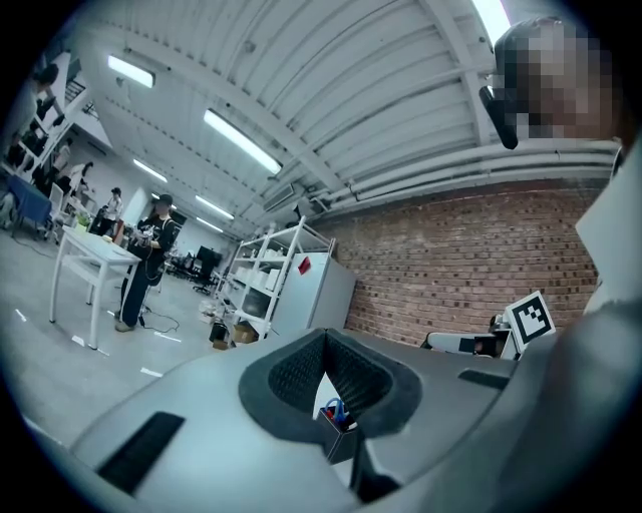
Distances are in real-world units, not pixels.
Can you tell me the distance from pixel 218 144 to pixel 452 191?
3630 millimetres

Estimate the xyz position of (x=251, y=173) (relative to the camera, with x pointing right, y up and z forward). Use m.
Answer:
(-1.439, 1.628, 2.669)

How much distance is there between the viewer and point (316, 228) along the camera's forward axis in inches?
112.02

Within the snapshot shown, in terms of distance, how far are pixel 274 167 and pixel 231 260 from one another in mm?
3884

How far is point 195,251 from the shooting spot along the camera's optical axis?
4.098m

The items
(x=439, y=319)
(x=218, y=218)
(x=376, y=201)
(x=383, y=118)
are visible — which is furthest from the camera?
(x=218, y=218)

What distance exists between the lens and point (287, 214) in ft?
10.498

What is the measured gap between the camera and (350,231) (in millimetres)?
2186

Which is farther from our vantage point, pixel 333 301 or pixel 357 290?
pixel 357 290

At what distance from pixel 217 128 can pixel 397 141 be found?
7.224 ft

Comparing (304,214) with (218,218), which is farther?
(218,218)

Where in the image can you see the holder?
[336, 428]

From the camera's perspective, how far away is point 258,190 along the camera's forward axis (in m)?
3.019

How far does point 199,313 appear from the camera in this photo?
242.8 cm

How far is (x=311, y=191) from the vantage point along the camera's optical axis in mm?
2662

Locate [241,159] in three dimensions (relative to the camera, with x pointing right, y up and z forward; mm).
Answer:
(-1504, 1752, 2325)

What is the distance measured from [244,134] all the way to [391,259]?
227.7 centimetres

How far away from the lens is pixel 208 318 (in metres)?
2.311
